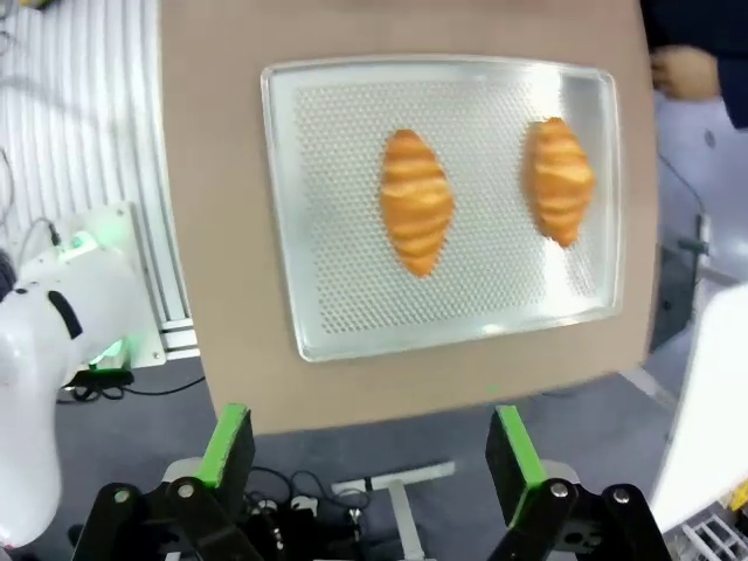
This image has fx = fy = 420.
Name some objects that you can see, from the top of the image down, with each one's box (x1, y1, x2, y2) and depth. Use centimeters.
1. clear plastic tray: [262, 55, 622, 361], 39.8 cm
2. golden croissant: [526, 118, 596, 248], 40.4 cm
3. golden croissant: [380, 130, 455, 277], 38.6 cm

